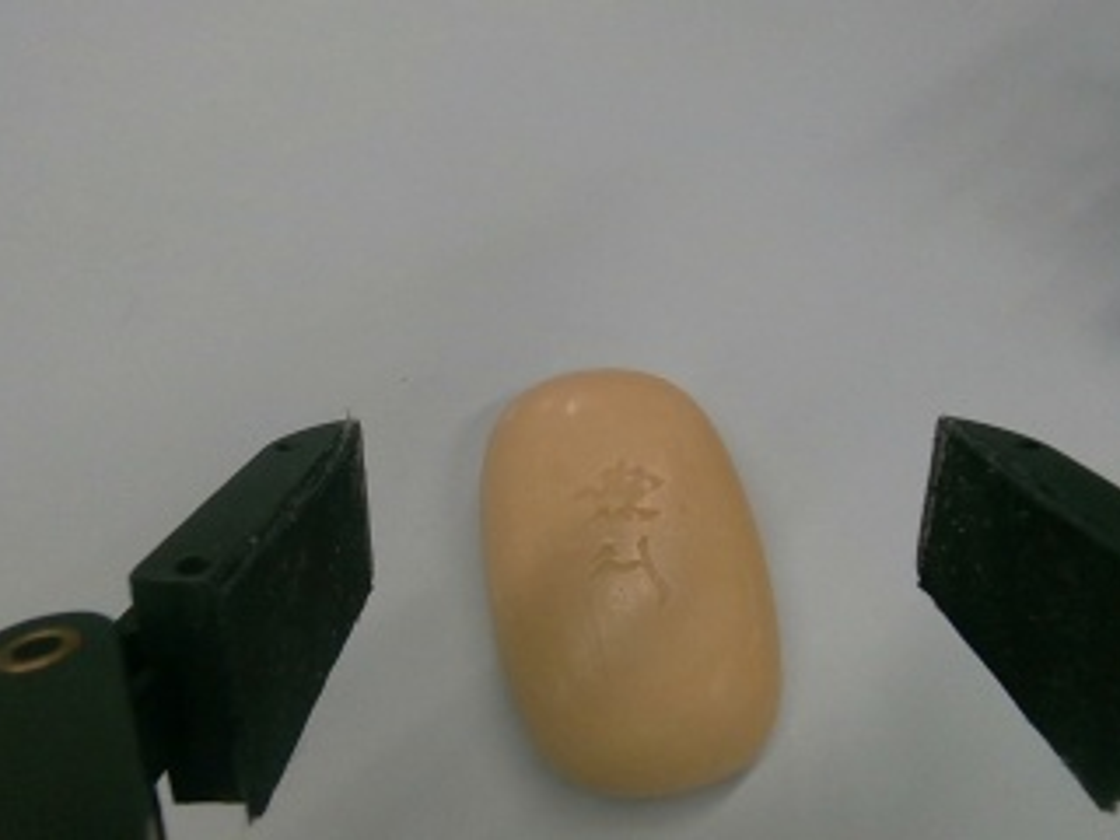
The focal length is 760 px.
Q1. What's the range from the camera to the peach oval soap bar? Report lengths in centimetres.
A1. ~14.5 centimeters.

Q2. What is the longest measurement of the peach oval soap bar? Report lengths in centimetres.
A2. ~8.8 centimeters.

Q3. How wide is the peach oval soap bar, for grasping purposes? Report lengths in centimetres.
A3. ~5.6 centimeters.

